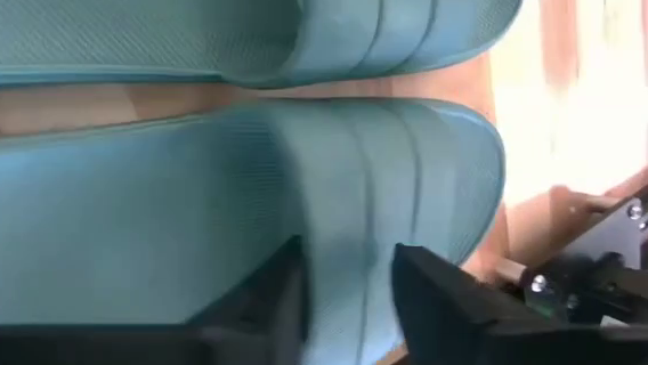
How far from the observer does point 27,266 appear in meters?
0.105

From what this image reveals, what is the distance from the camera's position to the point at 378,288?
11.8 centimetres

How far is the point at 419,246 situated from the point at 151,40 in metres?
0.095

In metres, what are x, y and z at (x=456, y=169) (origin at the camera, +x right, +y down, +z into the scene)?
(0.051, -0.005, 0.144)

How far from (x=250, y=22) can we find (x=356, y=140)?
0.050 meters

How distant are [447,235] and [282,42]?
0.092 metres

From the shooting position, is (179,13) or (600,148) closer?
(179,13)

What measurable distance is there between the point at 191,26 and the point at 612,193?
33.6cm

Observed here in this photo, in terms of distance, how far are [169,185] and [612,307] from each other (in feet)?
0.803

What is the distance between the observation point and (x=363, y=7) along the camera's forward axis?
0.317 ft

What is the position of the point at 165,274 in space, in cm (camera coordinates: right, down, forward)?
(-5.5, 3.2, 12.6)

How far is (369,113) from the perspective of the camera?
0.406 ft

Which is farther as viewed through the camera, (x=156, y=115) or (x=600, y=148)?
(x=600, y=148)

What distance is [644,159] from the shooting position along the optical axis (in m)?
0.314

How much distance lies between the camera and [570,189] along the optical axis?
0.892 feet

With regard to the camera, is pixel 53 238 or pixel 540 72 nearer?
pixel 53 238

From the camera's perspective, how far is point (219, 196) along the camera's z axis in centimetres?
12.9

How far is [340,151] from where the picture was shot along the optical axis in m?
0.109

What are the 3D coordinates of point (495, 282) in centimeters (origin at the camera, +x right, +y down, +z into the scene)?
(11.3, 6.6, 24.5)

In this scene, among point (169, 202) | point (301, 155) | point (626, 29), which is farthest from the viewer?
point (626, 29)

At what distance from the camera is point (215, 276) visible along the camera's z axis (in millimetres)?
132

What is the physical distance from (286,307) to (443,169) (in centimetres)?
9.0

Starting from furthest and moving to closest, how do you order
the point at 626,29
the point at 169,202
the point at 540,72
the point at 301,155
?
1. the point at 626,29
2. the point at 540,72
3. the point at 169,202
4. the point at 301,155
